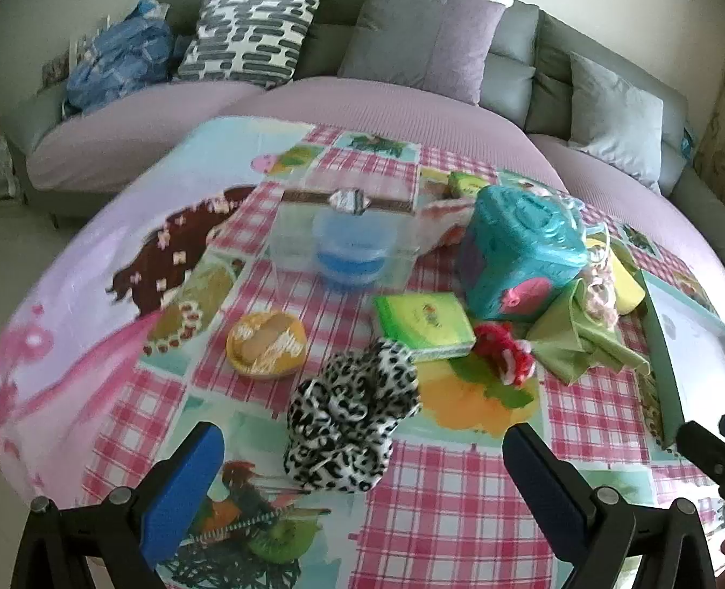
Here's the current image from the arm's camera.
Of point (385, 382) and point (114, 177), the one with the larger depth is point (114, 177).
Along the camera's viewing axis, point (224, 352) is 0.205 meters out.
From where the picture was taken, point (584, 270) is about 0.248 meters away.
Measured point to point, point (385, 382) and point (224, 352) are 0.114 meters apart.
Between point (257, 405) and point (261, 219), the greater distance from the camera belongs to point (261, 219).
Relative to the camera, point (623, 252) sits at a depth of 0.395 meters.
